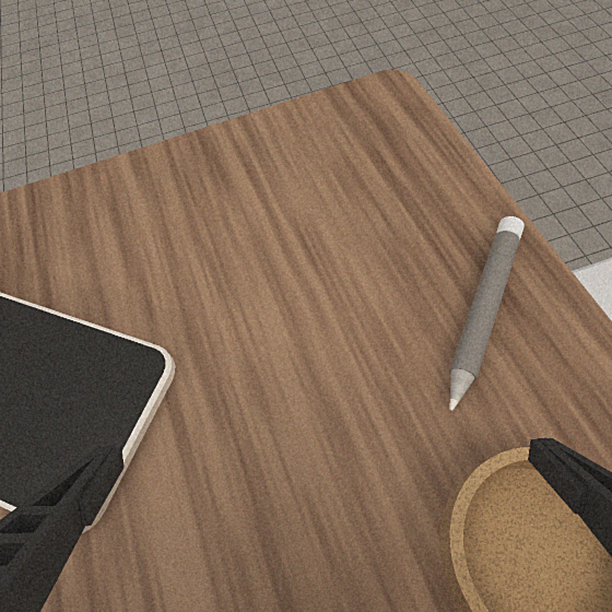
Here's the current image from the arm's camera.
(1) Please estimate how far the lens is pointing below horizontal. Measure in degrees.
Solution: 61°
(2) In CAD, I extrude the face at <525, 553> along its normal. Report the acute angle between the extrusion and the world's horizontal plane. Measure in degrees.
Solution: 90°
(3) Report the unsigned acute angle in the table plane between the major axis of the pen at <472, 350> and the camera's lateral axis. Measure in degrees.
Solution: 65°
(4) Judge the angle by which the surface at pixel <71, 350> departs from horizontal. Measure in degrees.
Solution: 0°
